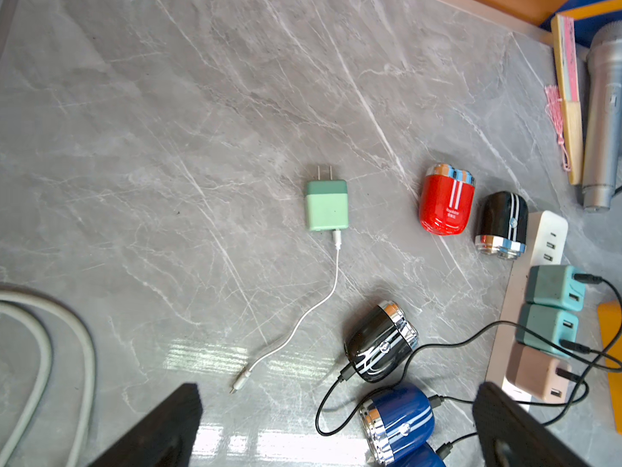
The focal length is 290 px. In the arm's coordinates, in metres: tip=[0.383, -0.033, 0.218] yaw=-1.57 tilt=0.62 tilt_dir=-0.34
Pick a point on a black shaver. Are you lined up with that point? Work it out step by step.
Black shaver: at (381, 342)
Going straight down, the gripper lands at: (293, 312)
Error right in the image ≈ 0.081 m
Error up in the image ≈ -0.026 m
Image right, in the arm's axes = (cos(yaw), sin(yaw)) = (cos(-1.57), sin(-1.57)) = (0.001, -1.000)
Image up, in the arm's axes = (-sin(yaw), cos(yaw)) = (1.000, 0.001)
Move = error right · image right + error up · image up = 0.081 · (0.001, -1.000) + (-0.026) · (1.000, 0.001) = (-0.026, -0.081) m
Goal = tip + move = (0.383, -0.033) + (-0.026, -0.081) = (0.357, -0.114) m
Distance to move = √((-0.026)² + (-0.081)²) = 0.085 m
Lined up (within 0.02 m)? 0.085 ≥ 0.02, so no
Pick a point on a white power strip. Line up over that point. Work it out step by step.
White power strip: at (546, 225)
Going straight down, the gripper lands at: (293, 312)
Error right in the image ≈ 0.291 m
Error up in the image ≈ 0.088 m
Image right, in the arm's axes = (cos(yaw), sin(yaw)) = (cos(-1.57), sin(-1.57)) = (0.001, -1.000)
Image up, in the arm's axes = (-sin(yaw), cos(yaw)) = (1.000, 0.001)
Move = error right · image right + error up · image up = 0.291 · (0.001, -1.000) + 0.088 · (1.000, 0.001) = (0.088, -0.291) m
Goal = tip + move = (0.383, -0.033) + (0.088, -0.291) = (0.471, -0.324) m
Distance to move = √(0.088² + (-0.291)²) = 0.304 m
Already lined up (within 0.02 m)? 0.304 ≥ 0.02, so no
